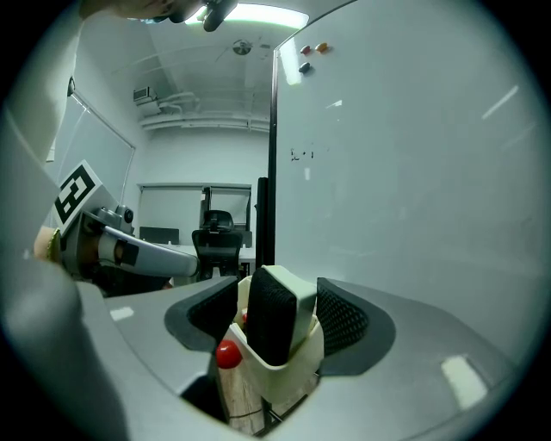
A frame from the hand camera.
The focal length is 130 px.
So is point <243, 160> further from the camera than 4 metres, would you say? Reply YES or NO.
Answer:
NO
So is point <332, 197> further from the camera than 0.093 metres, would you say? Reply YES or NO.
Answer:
YES
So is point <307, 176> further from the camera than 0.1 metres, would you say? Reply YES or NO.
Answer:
YES
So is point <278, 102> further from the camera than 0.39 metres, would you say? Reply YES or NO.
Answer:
NO
